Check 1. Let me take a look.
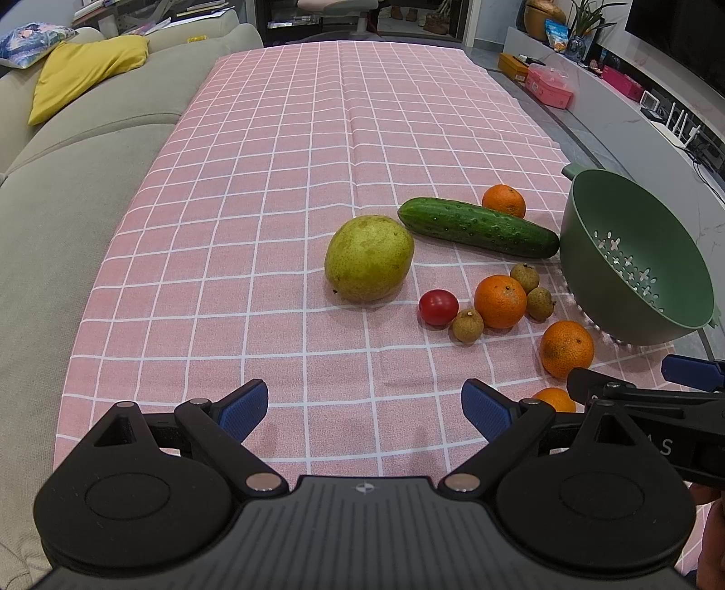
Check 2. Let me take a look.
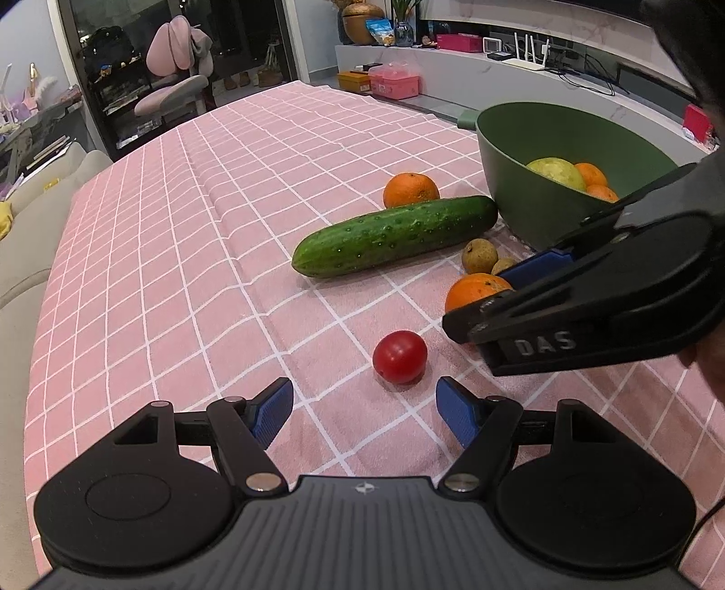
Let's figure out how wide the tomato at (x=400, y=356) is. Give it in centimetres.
3.0 centimeters.
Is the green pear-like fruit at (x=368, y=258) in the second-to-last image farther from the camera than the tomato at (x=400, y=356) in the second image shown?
Yes.
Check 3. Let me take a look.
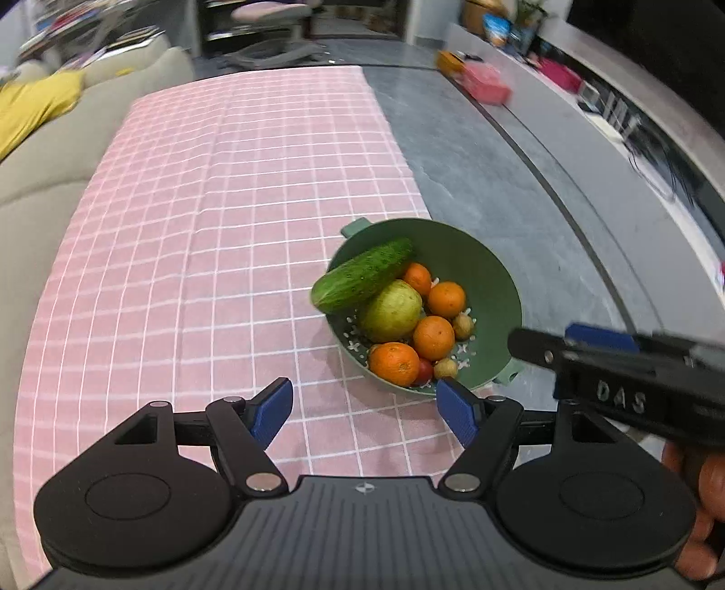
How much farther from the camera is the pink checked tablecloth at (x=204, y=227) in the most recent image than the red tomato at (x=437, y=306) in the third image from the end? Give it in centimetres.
18.8 centimeters.
